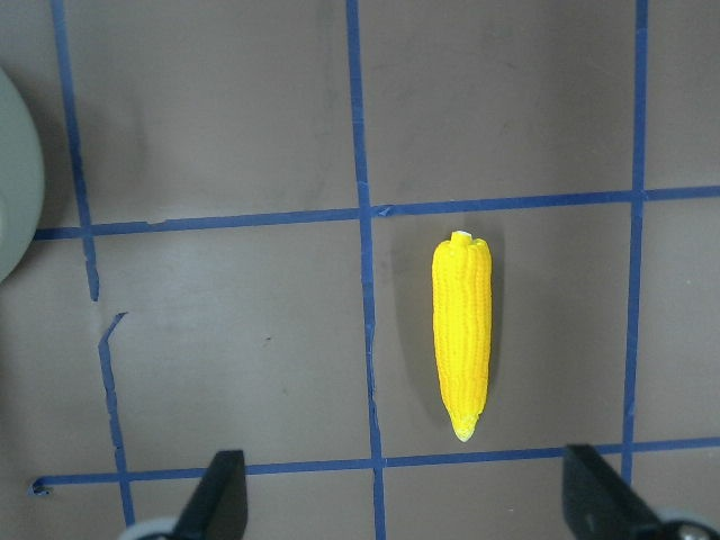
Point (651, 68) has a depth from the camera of 0.430 meters.
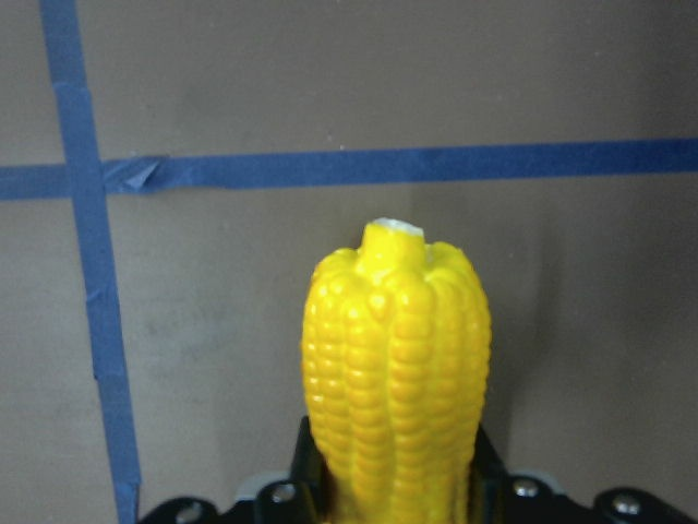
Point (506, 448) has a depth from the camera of 0.198 meters.
